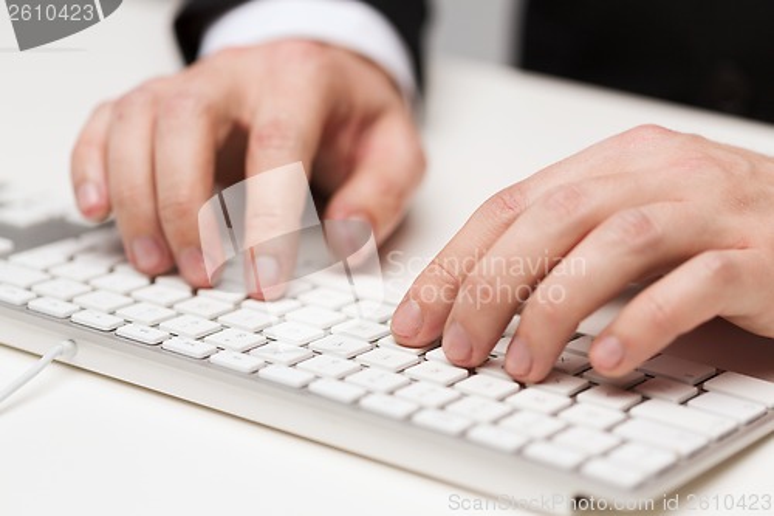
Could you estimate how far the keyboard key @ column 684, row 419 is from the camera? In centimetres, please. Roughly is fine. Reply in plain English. The camera sees the keyboard key @ column 684, row 419 at a depth of 44 cm.
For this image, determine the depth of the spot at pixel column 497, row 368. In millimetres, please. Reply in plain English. In this image, the depth of the spot at pixel column 497, row 368 is roughly 475 mm.
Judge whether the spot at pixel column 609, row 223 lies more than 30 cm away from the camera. yes
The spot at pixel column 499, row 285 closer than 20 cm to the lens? no
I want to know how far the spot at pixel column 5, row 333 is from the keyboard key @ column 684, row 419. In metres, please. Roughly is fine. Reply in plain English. From the spot at pixel column 5, row 333 to the keyboard key @ column 684, row 419 it is 0.21 m.
